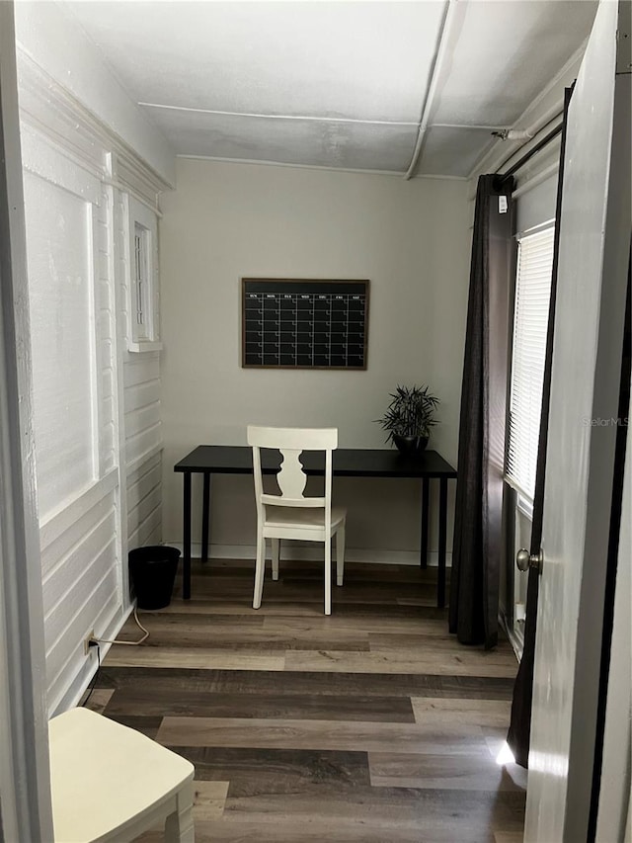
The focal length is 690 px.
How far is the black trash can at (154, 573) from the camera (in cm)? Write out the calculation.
Opposite edges: (154, 545), (154, 611)
Actual size: about 33.9 cm
Apparent size = 611 - 545 = 66 px
Distance = focal length * actual size / apparent size = 690 * 33.9 / 66 = 354.4 cm
